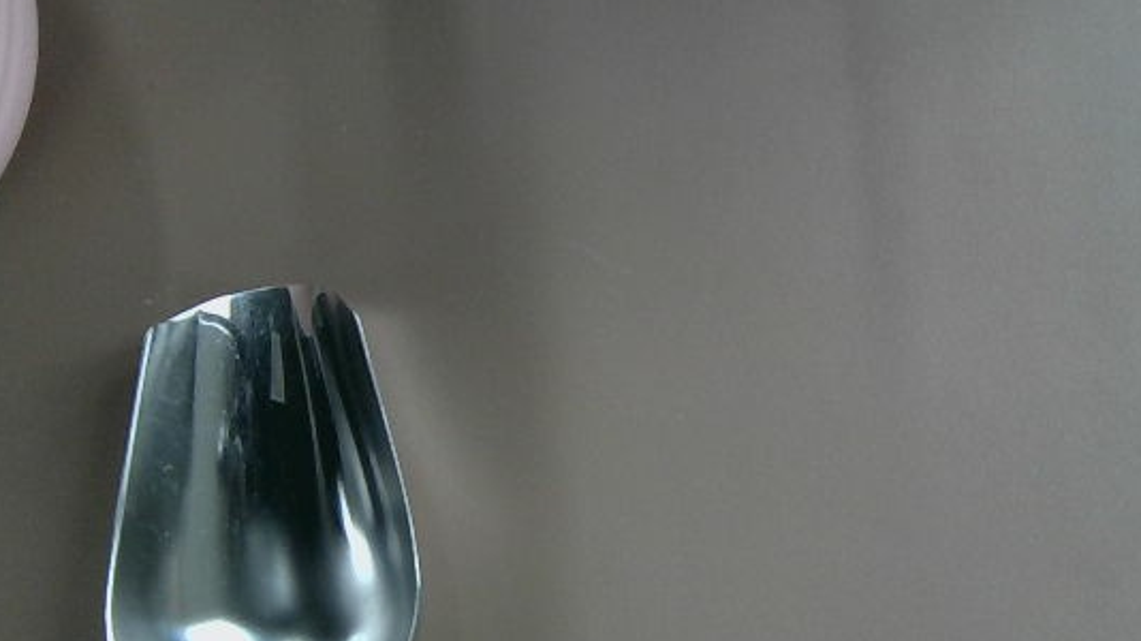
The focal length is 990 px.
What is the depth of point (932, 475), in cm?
33.0
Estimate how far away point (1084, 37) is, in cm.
32.1
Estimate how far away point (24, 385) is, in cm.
33.7
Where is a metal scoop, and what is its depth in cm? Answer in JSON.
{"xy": [266, 567], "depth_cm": 30.4}
